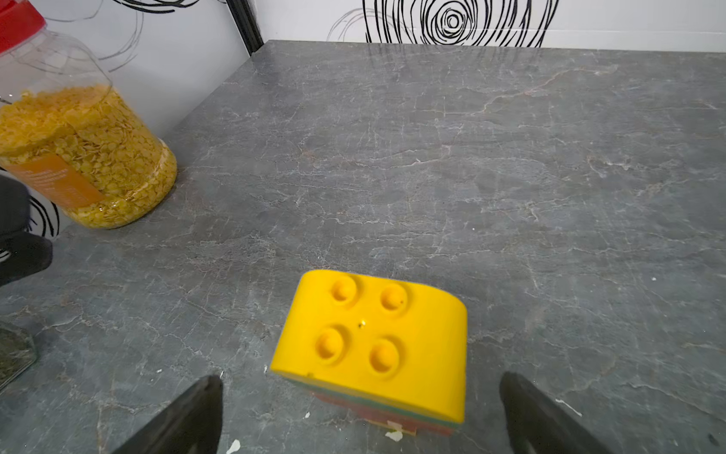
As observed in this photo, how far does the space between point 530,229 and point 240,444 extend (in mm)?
288

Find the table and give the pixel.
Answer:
(540, 169)

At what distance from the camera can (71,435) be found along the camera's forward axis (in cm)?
23.1

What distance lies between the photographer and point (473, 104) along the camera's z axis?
1.256 ft

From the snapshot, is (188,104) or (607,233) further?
(188,104)

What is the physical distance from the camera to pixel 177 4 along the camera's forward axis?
0.50 m

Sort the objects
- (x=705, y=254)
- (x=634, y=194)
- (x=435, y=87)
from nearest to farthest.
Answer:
(x=705, y=254)
(x=634, y=194)
(x=435, y=87)

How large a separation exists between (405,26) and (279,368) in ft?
1.93

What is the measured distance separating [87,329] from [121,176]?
154mm

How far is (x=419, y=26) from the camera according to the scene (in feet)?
1.69

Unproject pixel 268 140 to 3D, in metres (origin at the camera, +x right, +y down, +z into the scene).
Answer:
(-0.135, -0.116, 0.414)

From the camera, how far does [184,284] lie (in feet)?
0.97

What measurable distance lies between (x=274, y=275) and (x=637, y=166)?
0.37 m

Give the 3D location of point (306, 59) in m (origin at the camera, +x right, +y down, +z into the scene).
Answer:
(-0.106, -0.291, 0.539)

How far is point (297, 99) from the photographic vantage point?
464 mm

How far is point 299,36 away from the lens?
0.62 meters

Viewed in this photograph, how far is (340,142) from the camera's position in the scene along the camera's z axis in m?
0.38

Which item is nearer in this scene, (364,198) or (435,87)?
(364,198)
